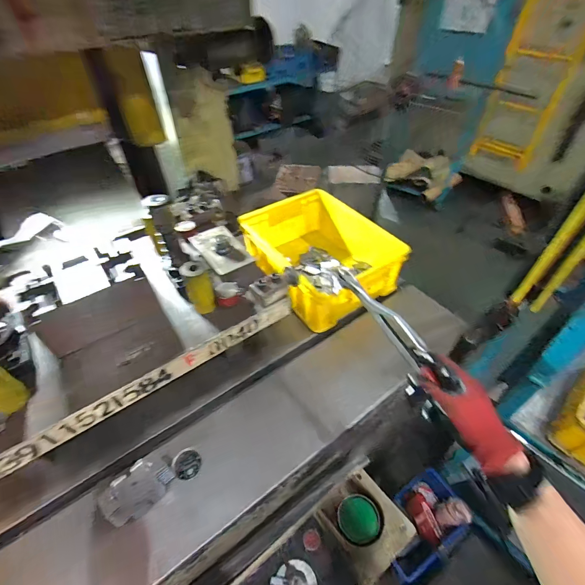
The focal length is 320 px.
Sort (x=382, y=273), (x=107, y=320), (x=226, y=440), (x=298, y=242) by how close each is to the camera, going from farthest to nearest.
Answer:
(x=298, y=242), (x=382, y=273), (x=226, y=440), (x=107, y=320)

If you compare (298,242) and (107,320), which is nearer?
(107,320)

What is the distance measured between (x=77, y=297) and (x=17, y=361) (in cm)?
14.8

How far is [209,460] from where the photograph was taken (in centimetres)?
55.1

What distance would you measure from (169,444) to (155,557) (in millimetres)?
149

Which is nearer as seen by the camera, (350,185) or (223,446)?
(223,446)

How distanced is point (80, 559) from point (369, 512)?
1.472 feet

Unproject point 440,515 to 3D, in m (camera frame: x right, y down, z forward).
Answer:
(0.509, 0.769, 1.109)

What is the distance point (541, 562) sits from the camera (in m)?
0.332

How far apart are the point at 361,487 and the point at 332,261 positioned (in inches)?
19.76

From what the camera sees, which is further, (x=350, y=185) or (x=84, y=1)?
(x=350, y=185)

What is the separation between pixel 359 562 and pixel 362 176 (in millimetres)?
1987

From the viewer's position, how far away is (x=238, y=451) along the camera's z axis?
1.889ft

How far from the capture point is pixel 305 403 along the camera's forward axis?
0.601 meters

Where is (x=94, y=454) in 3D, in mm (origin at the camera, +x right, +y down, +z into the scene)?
(-322, 263, 523)

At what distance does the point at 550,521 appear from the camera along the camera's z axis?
1.071 ft

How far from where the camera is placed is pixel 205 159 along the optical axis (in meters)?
0.926

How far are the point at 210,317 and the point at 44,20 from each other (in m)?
0.425

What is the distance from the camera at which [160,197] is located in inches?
21.70

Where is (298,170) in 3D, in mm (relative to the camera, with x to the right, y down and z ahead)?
(38, -822, 2167)

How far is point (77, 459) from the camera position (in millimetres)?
519

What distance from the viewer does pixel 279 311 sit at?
616 mm

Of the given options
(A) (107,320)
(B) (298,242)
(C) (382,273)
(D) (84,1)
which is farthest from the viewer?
(B) (298,242)
